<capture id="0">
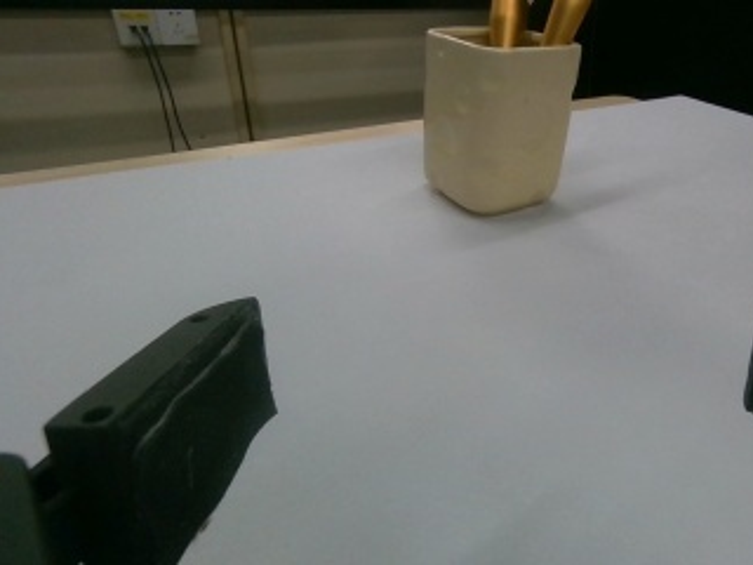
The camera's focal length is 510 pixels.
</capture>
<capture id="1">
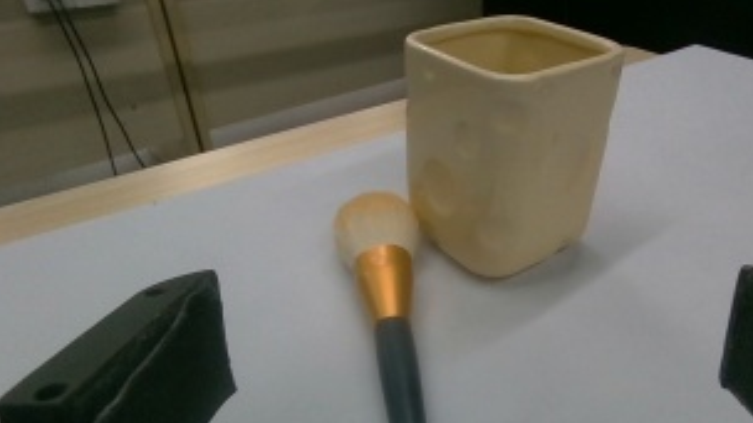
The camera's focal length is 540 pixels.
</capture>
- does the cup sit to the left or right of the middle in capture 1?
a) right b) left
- a
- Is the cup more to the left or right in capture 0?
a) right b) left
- a
